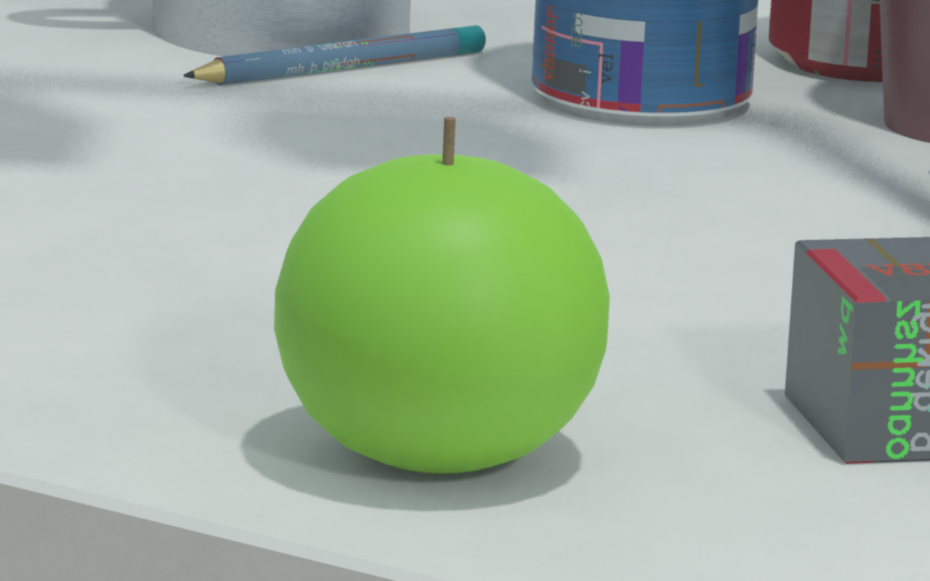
more remote of the spot at 565,107 and the spot at 359,220 = the spot at 565,107
the spot at 654,150 depth (from camera) = 43.5 in
camera-to-pen near 341,55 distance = 46.2 in
distance the spot at 516,49 to the spot at 676,173 = 5.7 in
measured distance the spot at 359,220 to the pen near 341,55 = 14.2 in
range to the spot at 676,173 = 42.6 in
